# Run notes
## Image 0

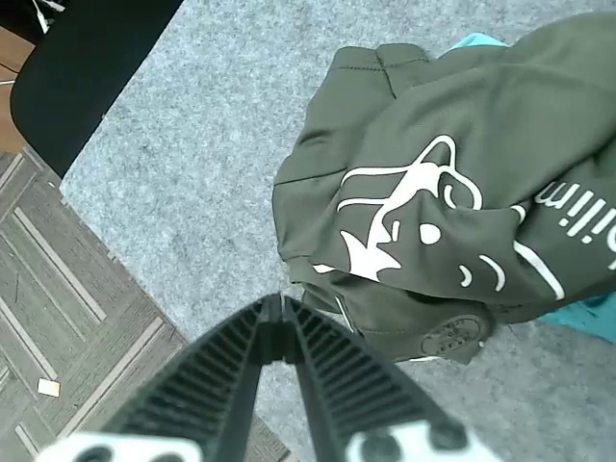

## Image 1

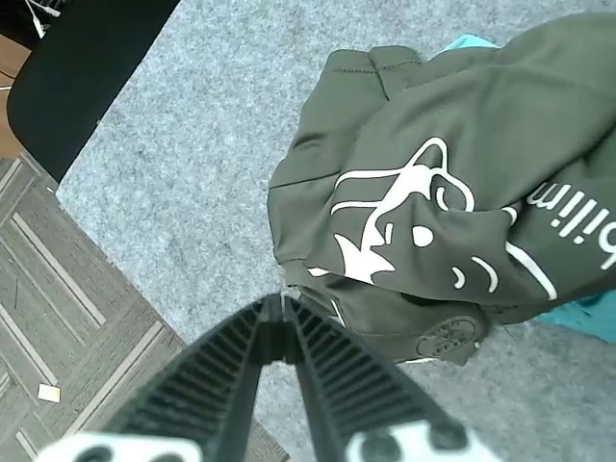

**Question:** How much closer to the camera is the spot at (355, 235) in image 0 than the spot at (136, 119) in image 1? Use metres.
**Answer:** 0.14 metres

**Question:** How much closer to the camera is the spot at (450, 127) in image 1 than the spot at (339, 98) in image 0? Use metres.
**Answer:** 0.08 metres

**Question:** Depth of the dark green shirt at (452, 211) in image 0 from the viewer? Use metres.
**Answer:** 0.19 metres

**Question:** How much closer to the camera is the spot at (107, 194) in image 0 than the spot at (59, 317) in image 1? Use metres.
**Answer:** 0.87 metres

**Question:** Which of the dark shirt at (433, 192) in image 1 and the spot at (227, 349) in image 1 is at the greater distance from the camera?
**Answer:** the dark shirt at (433, 192) in image 1

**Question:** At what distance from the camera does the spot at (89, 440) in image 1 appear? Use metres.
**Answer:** 0.07 metres

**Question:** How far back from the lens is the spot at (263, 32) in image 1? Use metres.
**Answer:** 0.32 metres

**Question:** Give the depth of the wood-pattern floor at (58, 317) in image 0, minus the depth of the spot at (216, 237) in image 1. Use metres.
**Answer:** 0.91 metres

